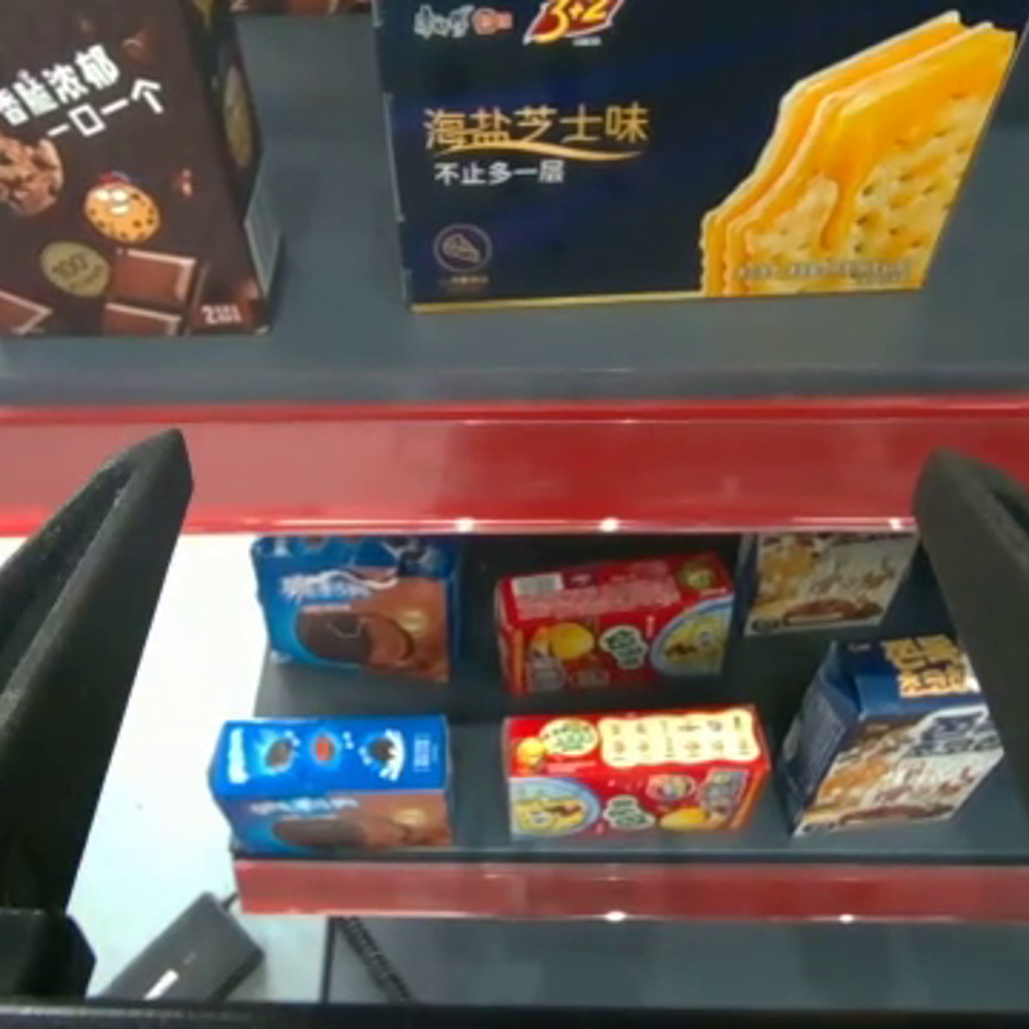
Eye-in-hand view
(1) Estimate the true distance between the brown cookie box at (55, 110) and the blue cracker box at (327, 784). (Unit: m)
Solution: 0.372
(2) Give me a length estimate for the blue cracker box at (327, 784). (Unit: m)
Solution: 0.128
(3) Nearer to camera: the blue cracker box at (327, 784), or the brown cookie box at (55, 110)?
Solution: brown cookie box
